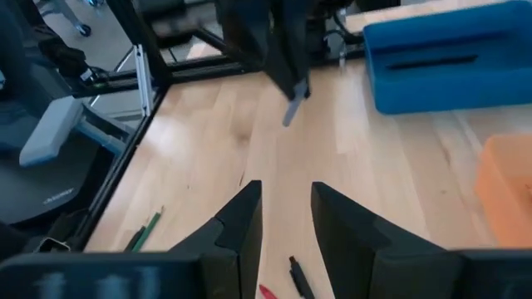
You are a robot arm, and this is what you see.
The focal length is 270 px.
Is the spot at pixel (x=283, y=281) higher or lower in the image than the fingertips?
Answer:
lower
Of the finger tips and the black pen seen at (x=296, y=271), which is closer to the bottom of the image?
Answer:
the black pen seen at (x=296, y=271)
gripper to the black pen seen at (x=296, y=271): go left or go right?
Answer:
right
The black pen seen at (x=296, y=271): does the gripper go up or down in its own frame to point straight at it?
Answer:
down
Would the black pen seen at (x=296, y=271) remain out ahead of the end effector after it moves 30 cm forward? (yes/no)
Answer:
no
